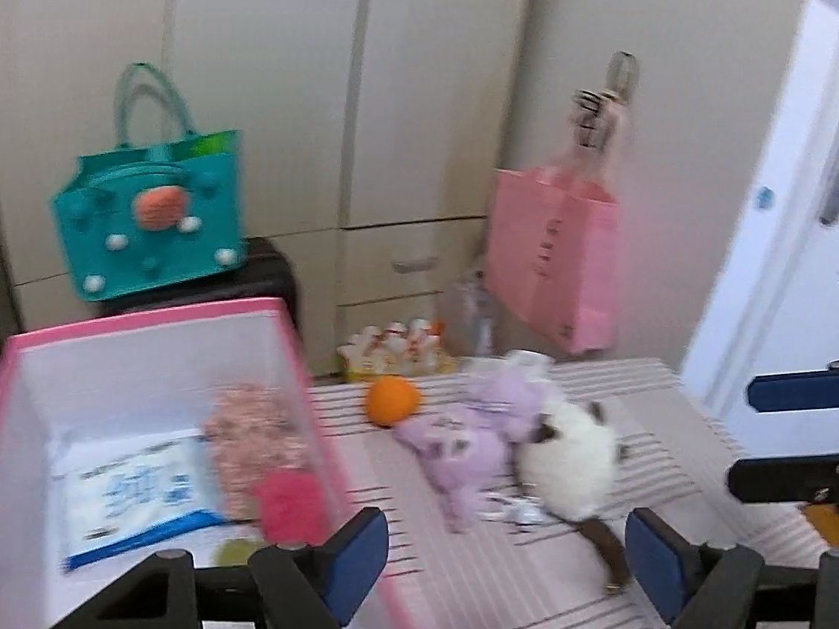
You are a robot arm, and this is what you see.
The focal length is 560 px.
* **closer to camera (the purple plush at x=463, y=450 vs the teal bag):** purple plush
* **line length the orange ball at x=392, y=397 to the purple plush at x=463, y=450 (metres):** 0.083
* **the orange ball at x=392, y=397_width (metres):** 0.045
* **the orange ball at x=392, y=397 z-depth (metres):** 0.432
